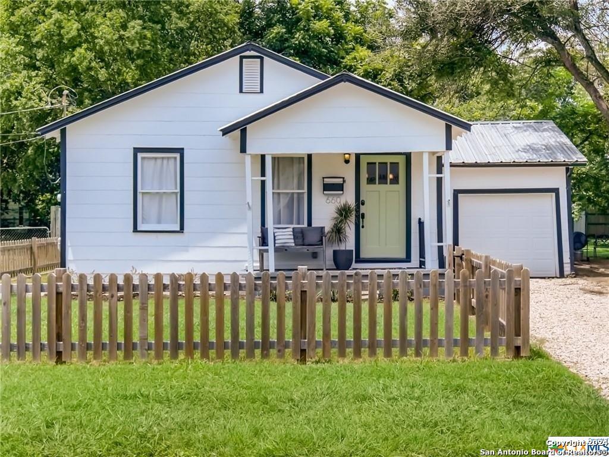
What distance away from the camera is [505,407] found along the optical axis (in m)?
5.16

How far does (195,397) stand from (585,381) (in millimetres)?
3823

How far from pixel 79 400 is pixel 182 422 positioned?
1051mm

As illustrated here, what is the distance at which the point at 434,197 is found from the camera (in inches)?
543

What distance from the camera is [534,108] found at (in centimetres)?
2541

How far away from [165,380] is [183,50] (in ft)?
77.6

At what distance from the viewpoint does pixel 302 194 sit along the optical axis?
1364cm

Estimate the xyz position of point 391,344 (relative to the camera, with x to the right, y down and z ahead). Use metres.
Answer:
(0.93, 1.25, 6.65)

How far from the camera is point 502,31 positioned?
55.0 ft

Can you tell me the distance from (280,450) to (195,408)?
103 cm

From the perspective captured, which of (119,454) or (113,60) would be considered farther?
(113,60)

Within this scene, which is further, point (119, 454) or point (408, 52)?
point (408, 52)

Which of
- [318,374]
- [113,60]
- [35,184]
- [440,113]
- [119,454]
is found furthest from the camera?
[35,184]

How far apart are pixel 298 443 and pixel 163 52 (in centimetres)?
2349

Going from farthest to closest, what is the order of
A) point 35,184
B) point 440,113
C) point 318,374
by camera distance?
point 35,184 → point 440,113 → point 318,374

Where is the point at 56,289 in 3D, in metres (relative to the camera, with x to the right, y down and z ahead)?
(-2.68, 0.66, 6.69)

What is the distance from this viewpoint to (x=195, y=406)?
5.15 meters

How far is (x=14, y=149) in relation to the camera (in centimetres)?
2805

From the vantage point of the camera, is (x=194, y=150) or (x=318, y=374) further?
(x=194, y=150)

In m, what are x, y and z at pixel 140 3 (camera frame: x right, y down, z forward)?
(-6.88, -9.45, 25.98)

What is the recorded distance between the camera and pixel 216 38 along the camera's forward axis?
27.5 meters

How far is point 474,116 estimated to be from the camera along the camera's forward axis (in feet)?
94.2

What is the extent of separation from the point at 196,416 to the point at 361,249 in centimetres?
914
